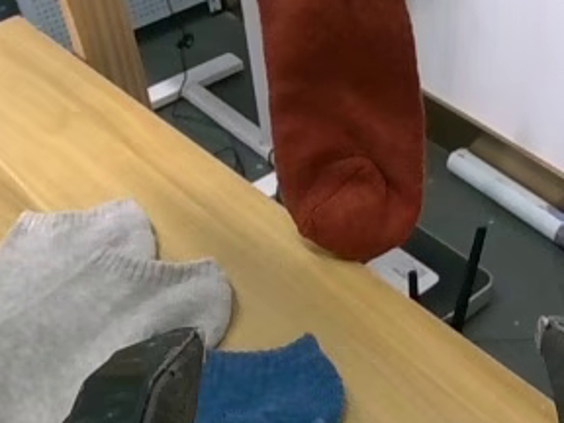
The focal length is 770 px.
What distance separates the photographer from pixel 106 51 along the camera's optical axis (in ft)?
1.958

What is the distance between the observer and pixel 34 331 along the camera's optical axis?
36.9 centimetres

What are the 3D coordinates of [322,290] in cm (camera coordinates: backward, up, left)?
(-38.6, -4.0, -2.0)

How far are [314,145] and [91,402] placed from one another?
0.311m

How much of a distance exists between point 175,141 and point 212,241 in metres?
0.102

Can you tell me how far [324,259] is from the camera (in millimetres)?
404

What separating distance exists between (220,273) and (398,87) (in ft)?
0.410

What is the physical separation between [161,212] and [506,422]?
22.4 cm

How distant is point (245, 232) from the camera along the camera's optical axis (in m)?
0.425

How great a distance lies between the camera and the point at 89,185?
472 millimetres

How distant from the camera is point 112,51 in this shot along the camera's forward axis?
60.0 cm

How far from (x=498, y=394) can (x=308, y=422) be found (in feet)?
0.278

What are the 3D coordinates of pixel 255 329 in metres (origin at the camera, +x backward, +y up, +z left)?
(-0.368, -0.057, 0.013)

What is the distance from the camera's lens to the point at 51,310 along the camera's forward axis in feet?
1.245

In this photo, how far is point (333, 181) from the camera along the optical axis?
0.388 m

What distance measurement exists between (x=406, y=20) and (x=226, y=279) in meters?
0.149

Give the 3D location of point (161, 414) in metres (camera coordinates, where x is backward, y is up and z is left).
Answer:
(-0.077, -0.021, 0.012)

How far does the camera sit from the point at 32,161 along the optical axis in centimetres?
49.7
